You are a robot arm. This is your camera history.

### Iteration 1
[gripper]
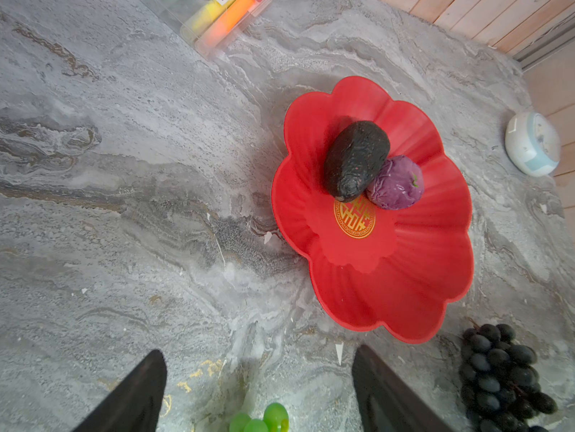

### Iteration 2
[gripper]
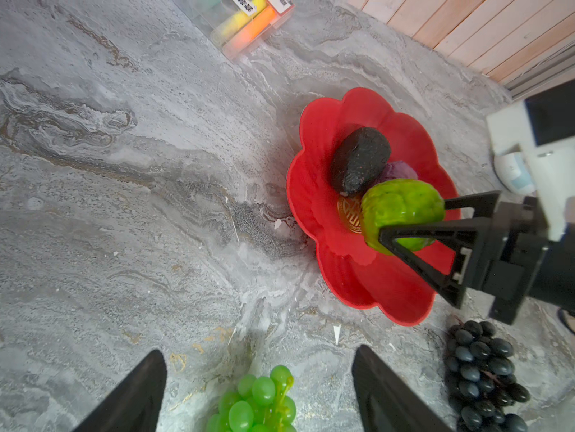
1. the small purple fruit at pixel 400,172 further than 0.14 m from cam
Yes
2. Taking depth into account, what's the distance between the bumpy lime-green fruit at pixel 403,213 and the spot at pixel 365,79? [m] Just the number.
0.266
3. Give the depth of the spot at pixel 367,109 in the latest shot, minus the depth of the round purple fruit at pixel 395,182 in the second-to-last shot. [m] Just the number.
0.049
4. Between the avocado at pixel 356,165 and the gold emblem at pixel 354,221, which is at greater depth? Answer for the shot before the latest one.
gold emblem
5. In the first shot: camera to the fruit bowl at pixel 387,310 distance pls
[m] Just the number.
0.248
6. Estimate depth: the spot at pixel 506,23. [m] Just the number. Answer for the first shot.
0.532
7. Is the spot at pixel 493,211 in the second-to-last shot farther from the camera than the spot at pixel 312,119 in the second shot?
Yes
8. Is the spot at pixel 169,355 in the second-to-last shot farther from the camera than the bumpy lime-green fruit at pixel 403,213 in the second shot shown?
No
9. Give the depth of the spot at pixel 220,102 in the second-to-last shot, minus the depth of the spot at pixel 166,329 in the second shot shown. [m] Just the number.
0.056
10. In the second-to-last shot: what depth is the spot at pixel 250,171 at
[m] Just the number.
0.249
